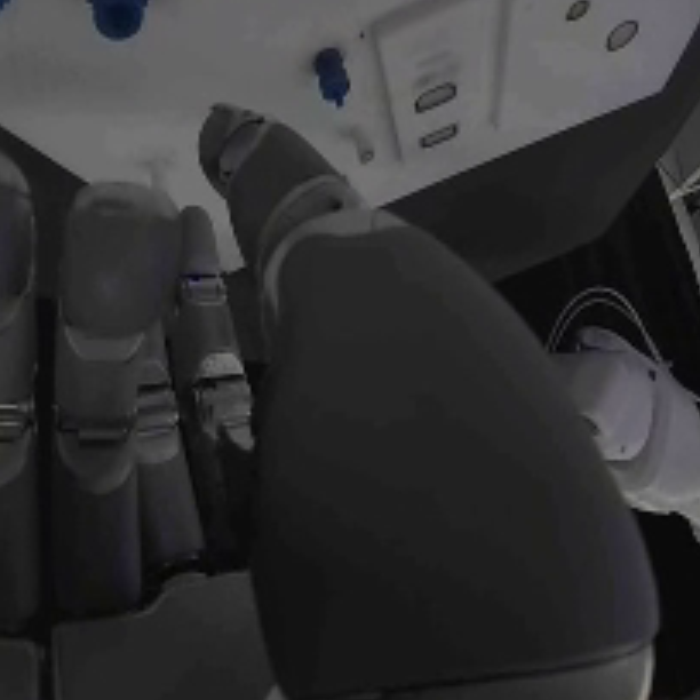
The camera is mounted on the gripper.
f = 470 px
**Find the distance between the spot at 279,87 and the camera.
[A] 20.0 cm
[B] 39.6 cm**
A

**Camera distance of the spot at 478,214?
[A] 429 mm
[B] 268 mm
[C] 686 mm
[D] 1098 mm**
A

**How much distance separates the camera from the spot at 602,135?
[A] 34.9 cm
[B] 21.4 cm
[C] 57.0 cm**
A

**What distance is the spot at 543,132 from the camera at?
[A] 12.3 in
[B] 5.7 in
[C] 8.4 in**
A

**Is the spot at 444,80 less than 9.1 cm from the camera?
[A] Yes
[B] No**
B

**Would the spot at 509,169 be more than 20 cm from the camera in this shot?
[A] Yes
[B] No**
A

